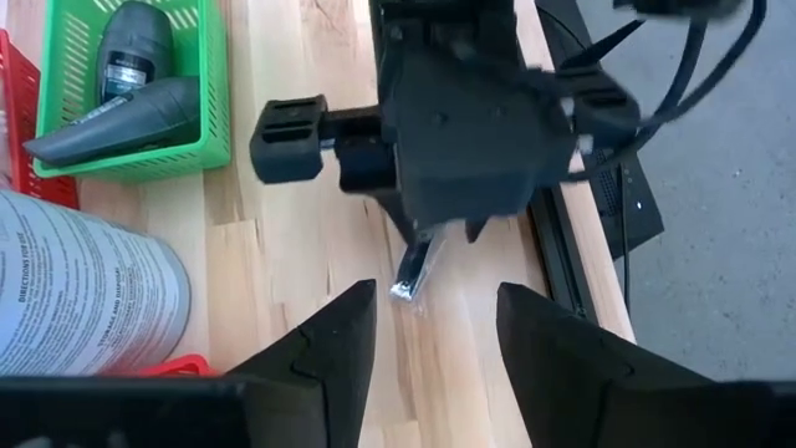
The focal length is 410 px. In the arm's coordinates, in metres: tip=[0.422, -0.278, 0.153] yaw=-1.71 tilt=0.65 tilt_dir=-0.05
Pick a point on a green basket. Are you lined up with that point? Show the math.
Green basket: pixel (59, 67)
Spot straight below the gripper: (431, 323)
Error right in the picture: about -0.251 m
Error up in the picture: about 0.167 m
Picture right, in the arm's axes = (cos(yaw), sin(yaw)) = (cos(-1.71), sin(-1.71)) = (-0.139, -0.990)
Picture up, in the arm's axes = (-sin(yaw), cos(yaw)) = (0.990, -0.139)
Move = error right * picture right + error up * picture up = -0.251 * (-0.139, -0.990) + 0.167 * (0.990, -0.139) = (0.200, 0.225) m
Target = tip + move = (0.422, -0.278) + (0.200, 0.225) = (0.622, -0.053) m
Distance to move = sqrt(0.200^2 + 0.225^2) = 0.301 m
Lined up (within 0.02 m)? 0.301 >= 0.02, so no
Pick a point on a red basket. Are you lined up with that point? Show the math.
Red basket: pixel (56, 191)
Spot straight below the gripper: (431, 323)
Error right in the picture: about -0.267 m
Error up in the picture: about 0.091 m
Picture right, in the arm's axes = (cos(yaw), sin(yaw)) = (cos(-1.71), sin(-1.71)) = (-0.139, -0.990)
Picture up, in the arm's axes = (-sin(yaw), cos(yaw)) = (0.990, -0.139)
Move = error right * picture right + error up * picture up = -0.267 * (-0.139, -0.990) + 0.091 * (0.990, -0.139) = (0.127, 0.252) m
Target = tip + move = (0.422, -0.278) + (0.127, 0.252) = (0.549, -0.026) m
Distance to move = sqrt(0.127^2 + 0.252^2) = 0.282 m
Lined up (within 0.02 m)? 0.282 >= 0.02, so no
